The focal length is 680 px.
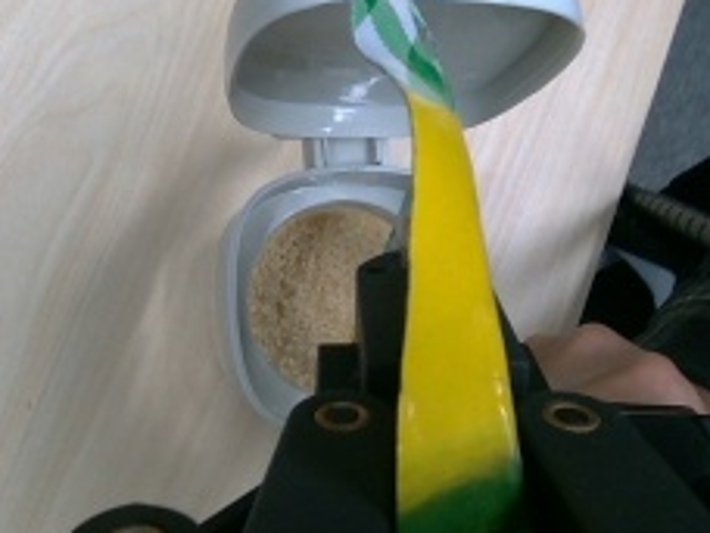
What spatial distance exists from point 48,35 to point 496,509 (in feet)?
0.894

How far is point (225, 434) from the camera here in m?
0.277

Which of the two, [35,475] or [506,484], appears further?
[35,475]

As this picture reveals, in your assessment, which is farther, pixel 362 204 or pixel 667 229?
pixel 667 229

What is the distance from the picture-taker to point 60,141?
0.269 metres

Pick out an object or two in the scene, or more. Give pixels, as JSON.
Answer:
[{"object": "open grey hinged-lid container", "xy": [260, 278]}]

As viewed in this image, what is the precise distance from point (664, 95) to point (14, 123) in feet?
3.662

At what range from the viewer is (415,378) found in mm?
75

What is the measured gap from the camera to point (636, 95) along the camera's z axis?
1.132ft

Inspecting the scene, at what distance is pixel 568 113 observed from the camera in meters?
0.332

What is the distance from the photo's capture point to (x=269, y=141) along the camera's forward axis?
0.954 feet

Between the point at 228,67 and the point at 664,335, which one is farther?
the point at 664,335

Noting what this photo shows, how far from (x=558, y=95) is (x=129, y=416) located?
0.808ft

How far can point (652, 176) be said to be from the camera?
112.1cm

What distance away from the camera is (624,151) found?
0.340m

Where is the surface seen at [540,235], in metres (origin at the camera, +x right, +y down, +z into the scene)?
(0.088, -0.015, 0.322)

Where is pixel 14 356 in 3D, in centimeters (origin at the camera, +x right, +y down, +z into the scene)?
(-13.1, 3.5, 25.9)

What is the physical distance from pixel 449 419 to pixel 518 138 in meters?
0.272
